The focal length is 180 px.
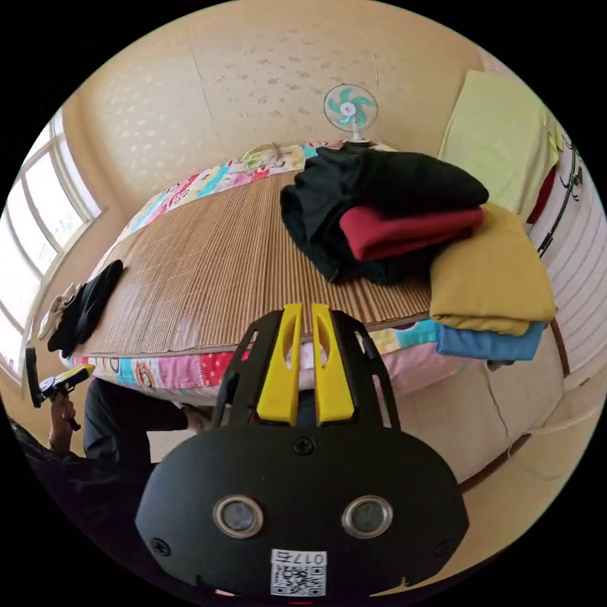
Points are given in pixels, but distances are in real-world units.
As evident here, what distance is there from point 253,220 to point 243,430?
53.6 cm

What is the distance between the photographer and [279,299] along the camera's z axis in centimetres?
31.3

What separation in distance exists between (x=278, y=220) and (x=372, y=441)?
50.8 cm

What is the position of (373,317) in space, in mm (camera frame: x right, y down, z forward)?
(107, 14, 269)

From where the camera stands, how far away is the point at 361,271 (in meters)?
0.304

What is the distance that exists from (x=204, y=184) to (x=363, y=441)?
4.347 ft

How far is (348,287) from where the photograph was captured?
30.6cm

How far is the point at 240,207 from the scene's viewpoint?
54.1cm

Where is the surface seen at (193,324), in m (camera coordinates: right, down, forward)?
(-0.222, 0.031, 0.308)

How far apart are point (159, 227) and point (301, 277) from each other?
827 mm

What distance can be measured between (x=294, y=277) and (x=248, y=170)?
0.937m

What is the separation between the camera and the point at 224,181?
0.784 m

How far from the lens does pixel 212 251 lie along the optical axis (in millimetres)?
426

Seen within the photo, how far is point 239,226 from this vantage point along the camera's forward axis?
469 mm

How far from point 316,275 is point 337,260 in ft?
0.162

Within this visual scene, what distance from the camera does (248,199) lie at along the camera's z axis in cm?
57.0

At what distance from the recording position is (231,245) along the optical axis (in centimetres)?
42.5

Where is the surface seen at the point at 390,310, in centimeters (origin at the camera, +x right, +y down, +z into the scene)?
(13.8, 0.2, 27.0)
